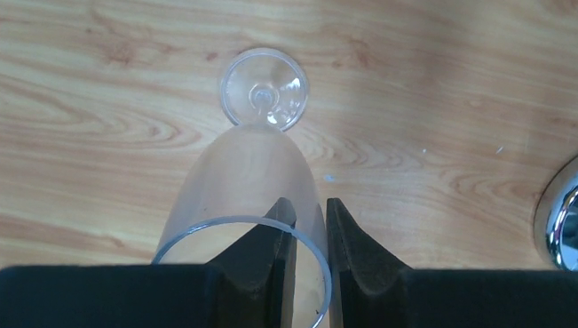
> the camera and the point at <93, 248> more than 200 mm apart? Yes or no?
yes
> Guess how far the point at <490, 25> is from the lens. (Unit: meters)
0.274
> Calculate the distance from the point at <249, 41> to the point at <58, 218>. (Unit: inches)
9.0
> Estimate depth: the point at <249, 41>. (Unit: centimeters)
28.7
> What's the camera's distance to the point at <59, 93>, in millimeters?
307
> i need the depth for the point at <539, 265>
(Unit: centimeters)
34.8
